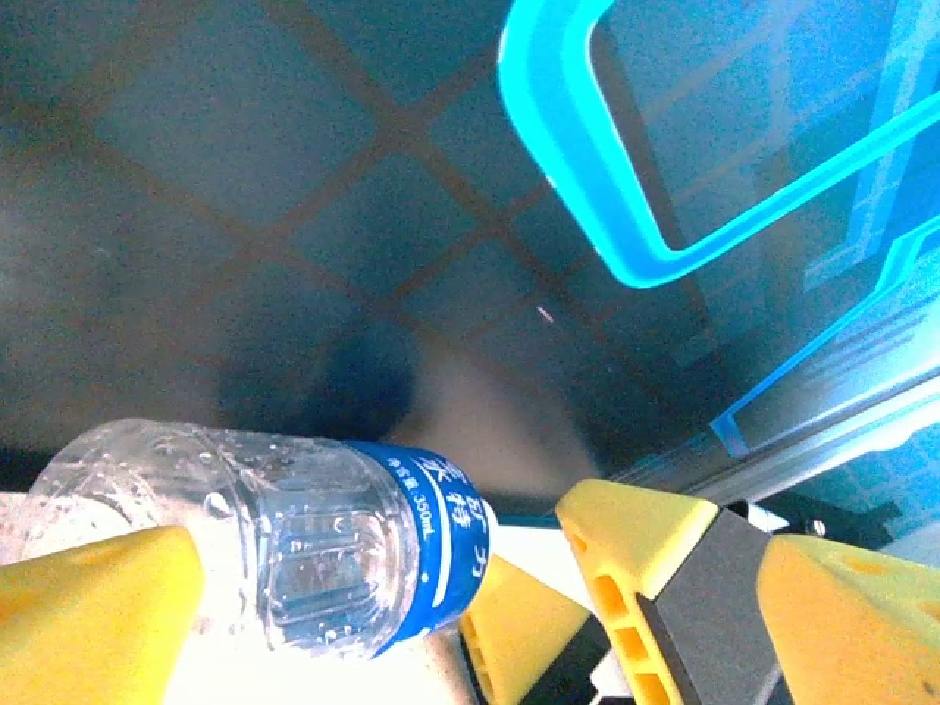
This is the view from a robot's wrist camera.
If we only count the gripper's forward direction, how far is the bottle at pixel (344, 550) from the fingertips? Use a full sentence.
Along where the gripper points, the separation between its tips and the bottle at pixel (344, 550) is 3.3 cm.
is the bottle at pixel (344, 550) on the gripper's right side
No.
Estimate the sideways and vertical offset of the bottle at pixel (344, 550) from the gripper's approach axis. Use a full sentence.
The sideways and vertical offset from the gripper's axis to the bottle at pixel (344, 550) is 3.2 cm left and 3.2 cm down.
